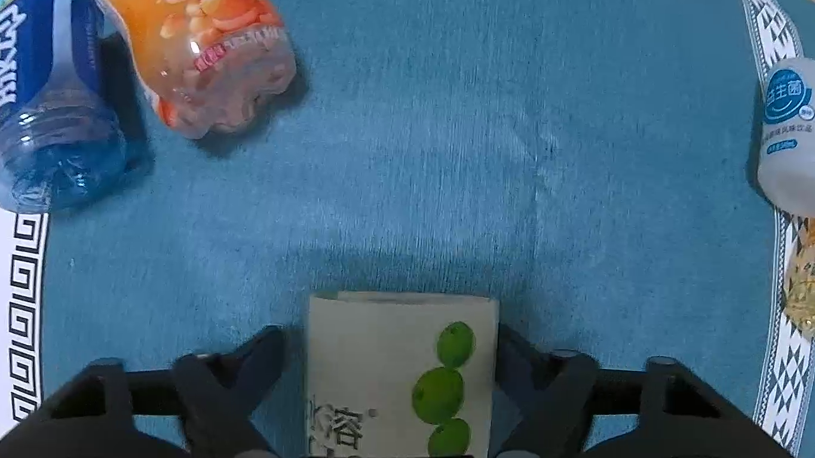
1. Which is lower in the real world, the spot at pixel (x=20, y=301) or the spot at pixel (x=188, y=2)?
The spot at pixel (x=20, y=301) is lower.
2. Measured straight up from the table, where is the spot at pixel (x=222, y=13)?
Its height is 57 mm.
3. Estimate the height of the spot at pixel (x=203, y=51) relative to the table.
Its height is 56 mm.
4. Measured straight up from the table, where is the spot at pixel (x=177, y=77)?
Its height is 51 mm.
